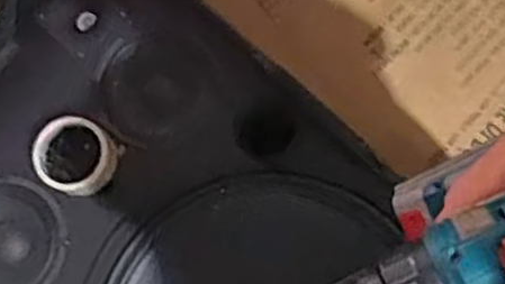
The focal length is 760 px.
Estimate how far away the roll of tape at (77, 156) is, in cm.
92.2
